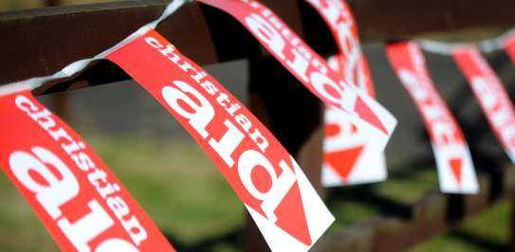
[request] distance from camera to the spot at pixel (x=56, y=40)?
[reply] 1.35 metres
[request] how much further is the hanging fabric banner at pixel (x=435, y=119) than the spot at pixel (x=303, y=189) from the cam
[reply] 0.48 metres
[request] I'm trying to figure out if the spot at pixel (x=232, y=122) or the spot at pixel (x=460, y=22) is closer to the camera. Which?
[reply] the spot at pixel (x=232, y=122)
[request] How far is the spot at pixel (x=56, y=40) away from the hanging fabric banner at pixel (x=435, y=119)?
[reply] 0.77 metres
